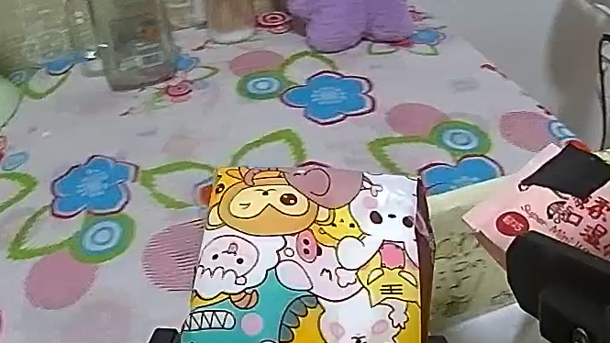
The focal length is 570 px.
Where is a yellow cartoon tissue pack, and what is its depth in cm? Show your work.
Pixel: (312, 287)
Endpoints: (189, 309), (424, 331)
Size in pixels = sqrt((424 - 189)^2 + (331 - 309)^2) = 236 px
Physical size: about 4.6 cm
Distance from the camera = focal length * physical size / size in pixels = 570 * 4.6 / 236 = 11.1 cm
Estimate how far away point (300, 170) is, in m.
0.133
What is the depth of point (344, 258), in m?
0.118
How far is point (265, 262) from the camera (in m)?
0.113
